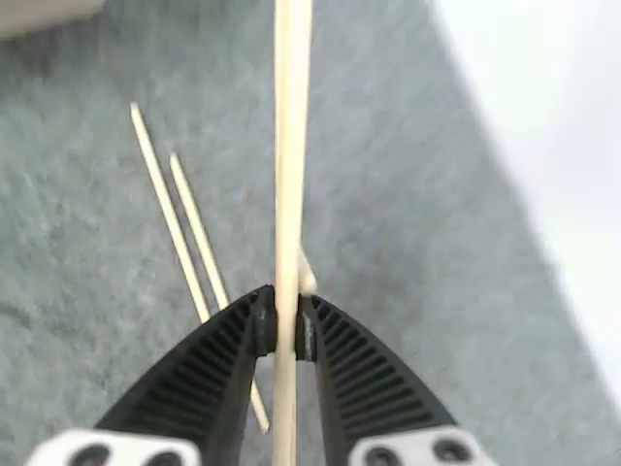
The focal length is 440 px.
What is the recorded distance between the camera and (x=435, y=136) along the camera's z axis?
38.6 centimetres

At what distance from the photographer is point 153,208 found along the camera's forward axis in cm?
28.3

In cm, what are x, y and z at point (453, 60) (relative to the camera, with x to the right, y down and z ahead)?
(12.8, -14.7, 38.7)

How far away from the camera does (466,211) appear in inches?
15.87

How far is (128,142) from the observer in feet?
0.905

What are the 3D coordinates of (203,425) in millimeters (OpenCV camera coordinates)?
(-19, 37, 83)

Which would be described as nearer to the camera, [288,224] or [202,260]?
[288,224]

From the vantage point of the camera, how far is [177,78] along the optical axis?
288 millimetres

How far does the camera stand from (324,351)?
0.106 metres

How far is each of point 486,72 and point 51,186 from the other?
1.071ft

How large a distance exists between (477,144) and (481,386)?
226 mm

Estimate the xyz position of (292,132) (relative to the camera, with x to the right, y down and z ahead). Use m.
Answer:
(-0.004, -0.024, 0.108)

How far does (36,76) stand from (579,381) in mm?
563

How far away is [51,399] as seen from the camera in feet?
0.848

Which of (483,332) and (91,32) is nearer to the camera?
(91,32)

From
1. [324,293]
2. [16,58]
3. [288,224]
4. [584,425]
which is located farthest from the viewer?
[584,425]

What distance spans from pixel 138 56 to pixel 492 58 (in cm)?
26.1

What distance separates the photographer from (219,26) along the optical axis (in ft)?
0.986

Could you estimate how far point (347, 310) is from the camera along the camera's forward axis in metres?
0.348

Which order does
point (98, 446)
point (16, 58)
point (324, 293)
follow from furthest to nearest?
point (324, 293), point (16, 58), point (98, 446)

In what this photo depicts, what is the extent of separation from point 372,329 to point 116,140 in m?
0.234

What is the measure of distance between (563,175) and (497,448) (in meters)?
0.262

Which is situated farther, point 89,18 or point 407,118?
point 407,118
